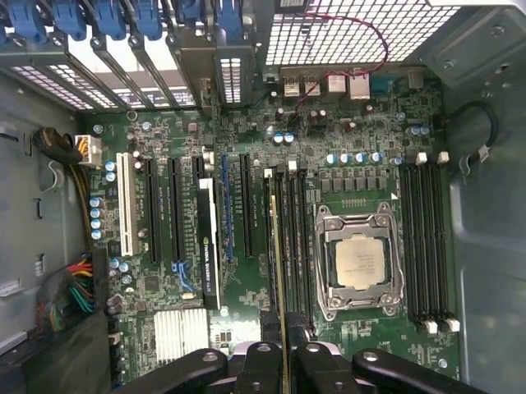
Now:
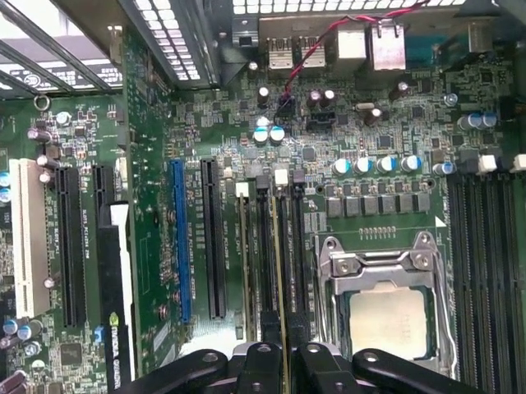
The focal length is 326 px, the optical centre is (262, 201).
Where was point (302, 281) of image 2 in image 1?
[305, 235]
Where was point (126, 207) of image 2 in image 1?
[210, 180]
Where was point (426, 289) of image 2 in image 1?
[385, 238]
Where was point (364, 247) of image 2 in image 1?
[345, 212]
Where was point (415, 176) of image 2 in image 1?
[378, 166]
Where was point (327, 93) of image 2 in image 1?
[321, 111]
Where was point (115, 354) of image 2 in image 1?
[207, 260]
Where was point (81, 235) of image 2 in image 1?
[158, 204]
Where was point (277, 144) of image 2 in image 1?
[288, 144]
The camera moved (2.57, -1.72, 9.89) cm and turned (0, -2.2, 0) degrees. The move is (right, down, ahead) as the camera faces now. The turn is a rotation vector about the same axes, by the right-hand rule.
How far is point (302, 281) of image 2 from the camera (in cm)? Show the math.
Same point in image 1: (305, 235)
Lens distortion: small
Corrected for the turn = (305, 235) rotated by (0, 2.2, 0) degrees = (318, 235)
Shift in y = 235 - 281 = -46 px
Pixels from centre = 235 - 201 = 34 px
Depth = (focal length * move down - pixels from centre * move ahead) / shift = (326 * (-1.72) - 34 * 9.89) / (-46) = (-560.72 - 336.26) / (-46) = -896.98 / (-46) = 19.5 cm
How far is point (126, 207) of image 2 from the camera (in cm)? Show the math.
Same point in image 1: (210, 180)
Lens distortion: small
Corrected for the turn = (210, 180) rotated by (0, 2.2, 0) degrees = (223, 180)
Shift in x = 223 - 126 = 97 px
Pixels from centre = 223 - 262 = -39 px
Depth = (focal length * move right - pixels from centre * move ahead) / shift = (326 * 2.57 - (-39) * 9.89) / 97 = (837.82 - (-385.71)) / 97 = 1223.53 / 97 = 12.6 cm
